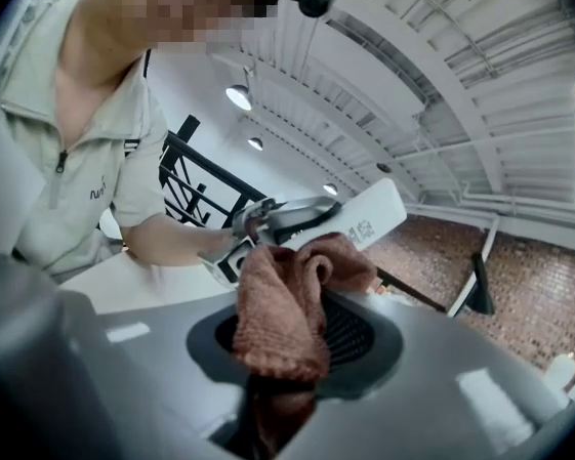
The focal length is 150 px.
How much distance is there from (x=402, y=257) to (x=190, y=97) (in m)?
6.267

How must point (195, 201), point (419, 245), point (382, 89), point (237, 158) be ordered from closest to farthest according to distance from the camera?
point (382, 89) → point (419, 245) → point (195, 201) → point (237, 158)

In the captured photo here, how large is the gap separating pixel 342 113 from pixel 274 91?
1.780m

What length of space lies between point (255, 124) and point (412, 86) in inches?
212.99

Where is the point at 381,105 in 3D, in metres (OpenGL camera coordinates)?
(1.164, 1.524, -1.346)

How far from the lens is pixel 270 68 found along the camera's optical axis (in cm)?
202.3

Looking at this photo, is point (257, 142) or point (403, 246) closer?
point (403, 246)

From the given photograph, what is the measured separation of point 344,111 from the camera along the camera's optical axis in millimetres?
2233

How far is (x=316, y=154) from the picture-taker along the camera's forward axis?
4.307 meters

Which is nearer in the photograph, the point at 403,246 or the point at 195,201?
the point at 403,246

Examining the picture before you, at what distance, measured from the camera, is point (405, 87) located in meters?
0.929

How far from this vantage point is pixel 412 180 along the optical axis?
2681 millimetres

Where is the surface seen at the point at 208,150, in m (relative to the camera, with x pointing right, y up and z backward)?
(-2.709, 2.623, -4.513)

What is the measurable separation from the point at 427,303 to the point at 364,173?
3851 millimetres

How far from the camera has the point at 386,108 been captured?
1339 mm

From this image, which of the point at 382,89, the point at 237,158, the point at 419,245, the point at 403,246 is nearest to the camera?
the point at 382,89

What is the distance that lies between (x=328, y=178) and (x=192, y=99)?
5239mm

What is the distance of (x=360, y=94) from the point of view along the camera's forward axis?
1.468 meters

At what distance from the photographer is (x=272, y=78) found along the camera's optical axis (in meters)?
2.100

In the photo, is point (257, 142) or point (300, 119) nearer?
point (300, 119)

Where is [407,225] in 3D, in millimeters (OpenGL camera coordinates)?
(2722, 29, -2969)

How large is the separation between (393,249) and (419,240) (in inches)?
25.68

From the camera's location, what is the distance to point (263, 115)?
389.4 centimetres
